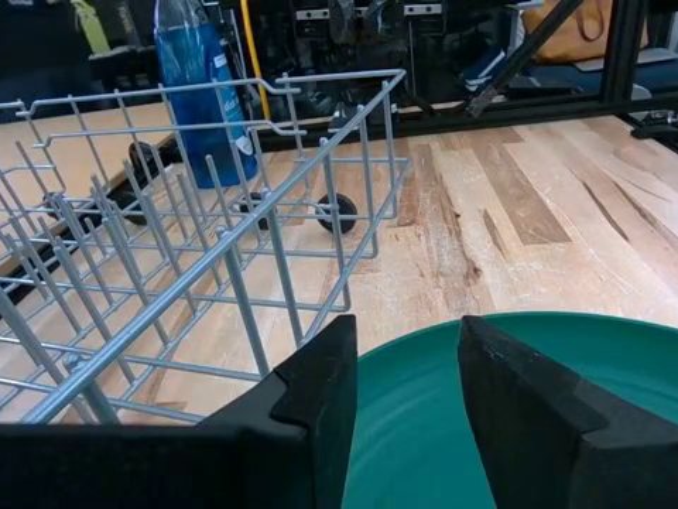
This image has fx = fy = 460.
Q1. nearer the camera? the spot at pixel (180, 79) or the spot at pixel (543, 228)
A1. The spot at pixel (543, 228).

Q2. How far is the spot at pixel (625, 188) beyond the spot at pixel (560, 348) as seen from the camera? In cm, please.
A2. ~24.0 centimeters.

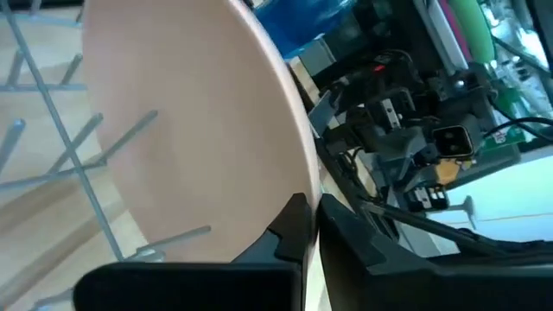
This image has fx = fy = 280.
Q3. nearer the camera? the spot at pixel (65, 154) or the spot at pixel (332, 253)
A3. The spot at pixel (332, 253).

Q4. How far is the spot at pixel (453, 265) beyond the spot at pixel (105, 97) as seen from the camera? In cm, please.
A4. ~44.9 centimeters.

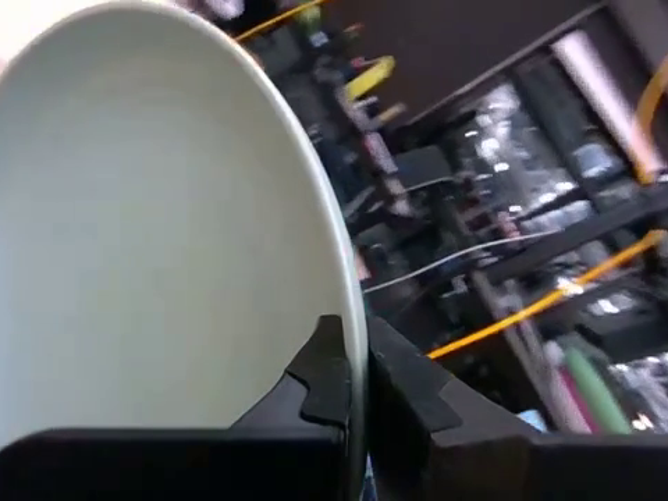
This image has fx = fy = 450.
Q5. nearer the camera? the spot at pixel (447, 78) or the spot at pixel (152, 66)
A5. The spot at pixel (152, 66).

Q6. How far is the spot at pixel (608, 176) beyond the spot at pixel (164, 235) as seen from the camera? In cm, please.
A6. ~267.0 centimeters.

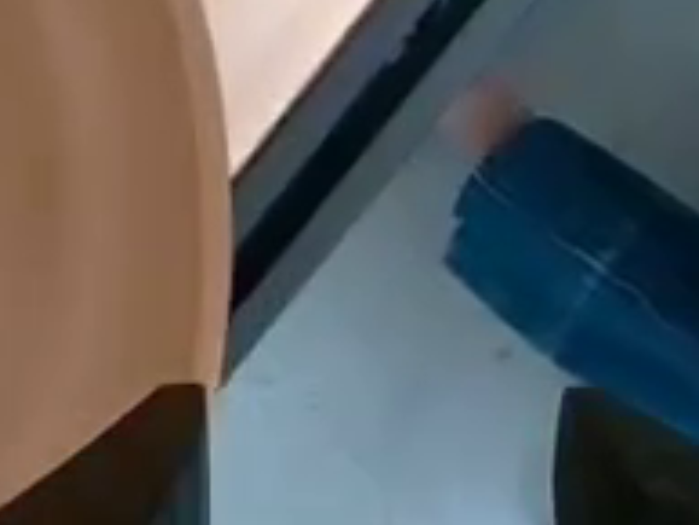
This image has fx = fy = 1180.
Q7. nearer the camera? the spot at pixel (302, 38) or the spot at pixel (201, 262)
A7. The spot at pixel (201, 262).

